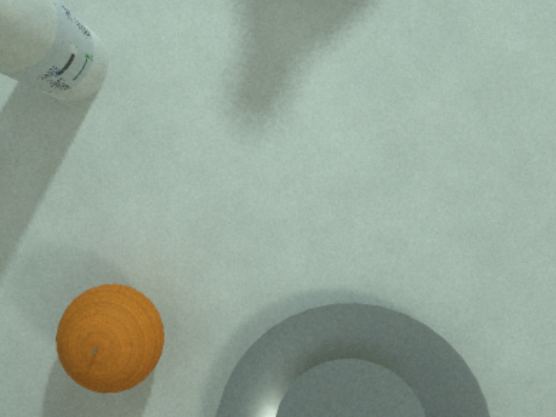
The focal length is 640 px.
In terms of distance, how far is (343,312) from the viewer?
1.576 feet

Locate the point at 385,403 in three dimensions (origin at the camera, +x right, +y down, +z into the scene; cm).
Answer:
(7.9, 14.5, 49.1)

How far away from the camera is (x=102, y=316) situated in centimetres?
42.9

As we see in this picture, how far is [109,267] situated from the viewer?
49.5 cm

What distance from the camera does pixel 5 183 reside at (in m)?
0.494

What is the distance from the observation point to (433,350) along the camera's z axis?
0.481 m

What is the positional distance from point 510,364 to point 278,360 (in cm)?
17.2

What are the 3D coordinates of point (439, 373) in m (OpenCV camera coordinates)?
(0.117, 0.120, 0.483)

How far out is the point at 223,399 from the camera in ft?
1.578

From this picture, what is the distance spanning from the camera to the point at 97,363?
0.426 metres

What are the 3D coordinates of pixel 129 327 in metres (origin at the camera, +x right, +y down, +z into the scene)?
(-0.101, 0.081, 0.431)

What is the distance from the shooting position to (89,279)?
1.624ft

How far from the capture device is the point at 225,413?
0.482 metres
